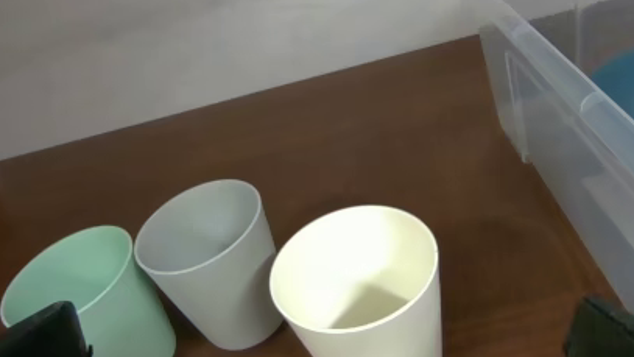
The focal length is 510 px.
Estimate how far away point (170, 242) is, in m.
0.307
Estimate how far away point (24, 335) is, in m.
0.077
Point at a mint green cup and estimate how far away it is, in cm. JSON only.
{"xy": [83, 272], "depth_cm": 32.1}
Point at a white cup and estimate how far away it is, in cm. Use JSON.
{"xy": [203, 239], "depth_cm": 32.7}
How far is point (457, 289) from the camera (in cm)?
30.5
